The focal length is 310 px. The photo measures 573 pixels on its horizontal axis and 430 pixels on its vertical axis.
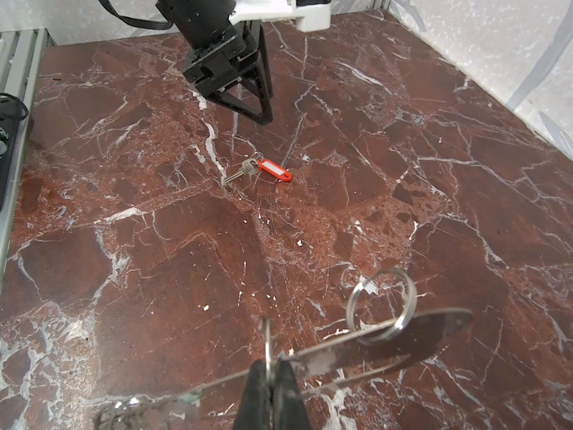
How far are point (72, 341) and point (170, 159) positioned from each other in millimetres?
213

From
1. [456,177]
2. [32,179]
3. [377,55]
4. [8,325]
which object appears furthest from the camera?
[377,55]

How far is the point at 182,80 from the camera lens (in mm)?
487

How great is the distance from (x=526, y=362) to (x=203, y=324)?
0.947 feet

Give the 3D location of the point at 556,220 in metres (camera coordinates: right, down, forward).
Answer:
(0.320, 0.005, 0.395)

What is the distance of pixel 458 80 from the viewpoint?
0.557 metres

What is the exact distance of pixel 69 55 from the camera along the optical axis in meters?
0.500

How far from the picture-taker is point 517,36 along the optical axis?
1.697 feet

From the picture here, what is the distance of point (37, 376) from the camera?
0.246m

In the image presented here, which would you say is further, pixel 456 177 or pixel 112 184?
pixel 456 177

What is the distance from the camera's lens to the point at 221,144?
412 mm

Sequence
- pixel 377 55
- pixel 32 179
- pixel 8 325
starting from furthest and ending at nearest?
1. pixel 377 55
2. pixel 32 179
3. pixel 8 325

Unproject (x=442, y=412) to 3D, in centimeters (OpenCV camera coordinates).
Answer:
(12.4, 14.8, 26.7)

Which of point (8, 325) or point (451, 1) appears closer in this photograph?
point (8, 325)

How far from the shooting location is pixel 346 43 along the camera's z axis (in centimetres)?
60.2

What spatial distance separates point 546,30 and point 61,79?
752 mm

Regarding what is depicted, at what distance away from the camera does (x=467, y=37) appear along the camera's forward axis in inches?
23.29

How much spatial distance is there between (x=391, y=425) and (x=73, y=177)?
404 millimetres

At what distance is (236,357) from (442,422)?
0.560 feet

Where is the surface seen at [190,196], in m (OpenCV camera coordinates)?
(-0.115, -0.021, 0.360)

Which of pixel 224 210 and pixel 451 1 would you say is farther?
pixel 451 1

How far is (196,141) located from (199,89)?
0.424 ft

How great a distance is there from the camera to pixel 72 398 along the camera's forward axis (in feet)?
0.790
